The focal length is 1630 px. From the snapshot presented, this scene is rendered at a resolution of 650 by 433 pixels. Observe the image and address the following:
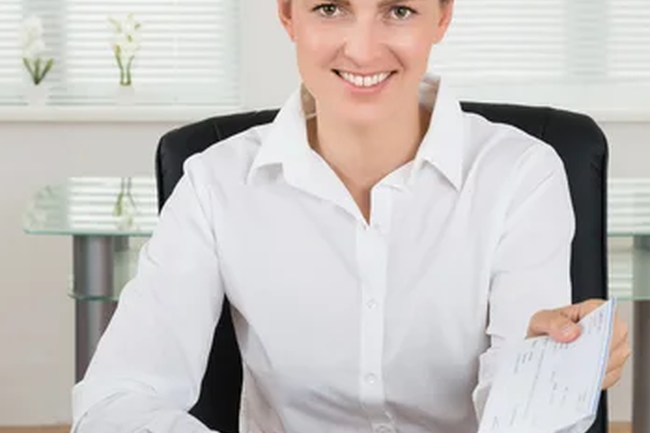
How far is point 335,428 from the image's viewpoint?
2016 mm

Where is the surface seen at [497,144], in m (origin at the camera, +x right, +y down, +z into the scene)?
(0.21, -0.09, 2.01)

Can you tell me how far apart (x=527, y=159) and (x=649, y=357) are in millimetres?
1405

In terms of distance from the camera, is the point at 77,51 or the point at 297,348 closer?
the point at 297,348

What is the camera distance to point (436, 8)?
1928mm

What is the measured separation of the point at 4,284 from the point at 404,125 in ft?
9.32

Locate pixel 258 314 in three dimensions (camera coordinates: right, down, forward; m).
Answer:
(-0.08, 0.12, 1.97)

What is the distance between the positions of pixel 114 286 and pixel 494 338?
3.84 feet

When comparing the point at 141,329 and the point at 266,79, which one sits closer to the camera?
the point at 141,329

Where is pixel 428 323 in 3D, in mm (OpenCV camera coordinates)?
(125, 130, 1962)

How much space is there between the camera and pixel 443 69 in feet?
15.3

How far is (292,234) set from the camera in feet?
6.49

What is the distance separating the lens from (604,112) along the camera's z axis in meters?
4.53

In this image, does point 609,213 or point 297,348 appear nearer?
point 297,348

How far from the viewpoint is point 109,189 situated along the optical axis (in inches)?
133

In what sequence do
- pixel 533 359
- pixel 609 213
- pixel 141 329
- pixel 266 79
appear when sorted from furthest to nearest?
pixel 266 79
pixel 609 213
pixel 141 329
pixel 533 359

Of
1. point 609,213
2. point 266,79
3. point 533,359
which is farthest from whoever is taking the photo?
point 266,79

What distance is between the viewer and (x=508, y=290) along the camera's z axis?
1.94 m

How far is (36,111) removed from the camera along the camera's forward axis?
4536 mm

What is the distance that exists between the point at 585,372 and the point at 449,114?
62 centimetres

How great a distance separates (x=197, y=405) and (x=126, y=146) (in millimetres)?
2609

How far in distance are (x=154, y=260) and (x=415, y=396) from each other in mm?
358

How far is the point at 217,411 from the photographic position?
205 cm
